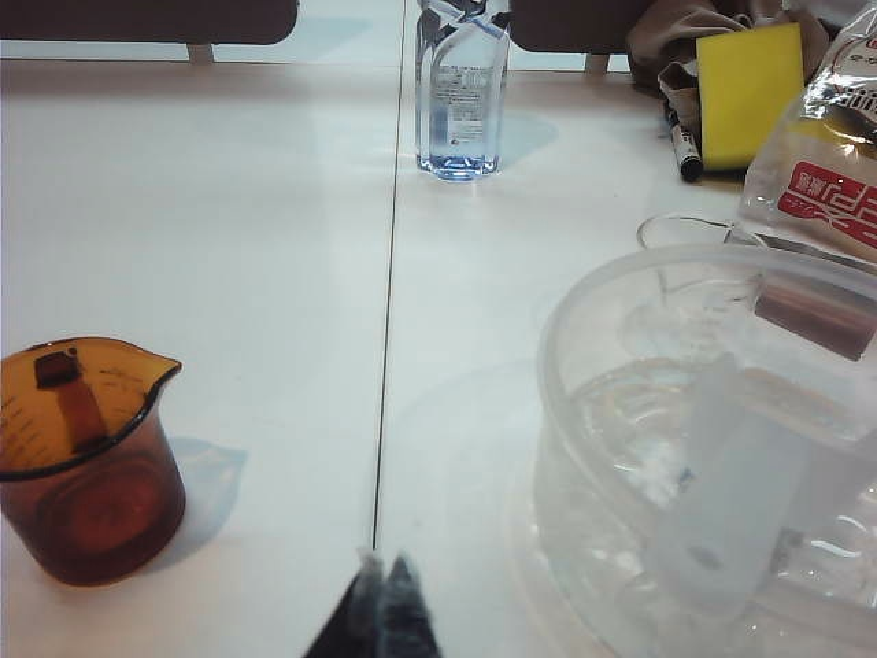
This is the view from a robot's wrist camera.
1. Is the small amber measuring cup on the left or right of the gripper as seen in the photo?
left
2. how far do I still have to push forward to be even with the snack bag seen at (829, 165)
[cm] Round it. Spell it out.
twenty-seven centimetres
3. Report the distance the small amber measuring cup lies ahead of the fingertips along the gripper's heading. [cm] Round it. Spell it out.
six centimetres
